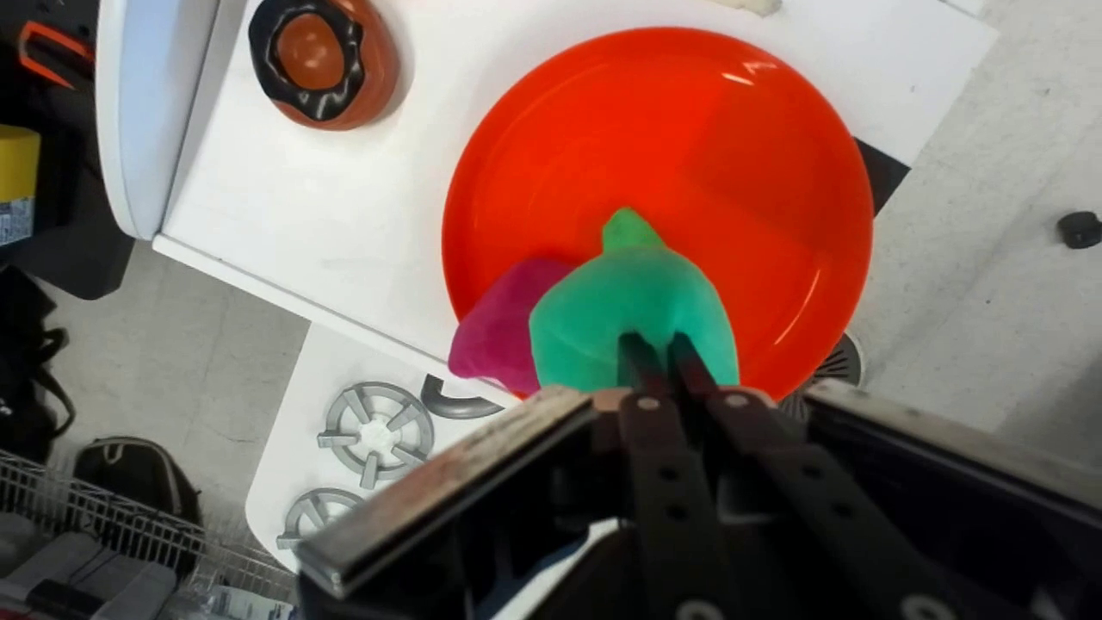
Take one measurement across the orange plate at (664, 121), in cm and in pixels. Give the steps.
Actual size ≈ 17.4 cm
Opposite edges: (468, 145), (870, 247)
Size in pixels = √((870 − 468)² + (247 − 145)²) = 415 px
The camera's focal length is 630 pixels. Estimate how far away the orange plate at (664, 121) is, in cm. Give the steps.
Distance = focal length × actual size / size in pixels = 630 × 17.4 / 415 = 26.4 cm
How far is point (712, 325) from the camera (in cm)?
16.8
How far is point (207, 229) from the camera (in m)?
0.306
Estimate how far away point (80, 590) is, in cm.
114.2
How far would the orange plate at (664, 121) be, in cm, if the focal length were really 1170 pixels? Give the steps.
Distance = focal length × actual size / size in pixels = 1170 × 17.4 / 415 = 49.1 cm
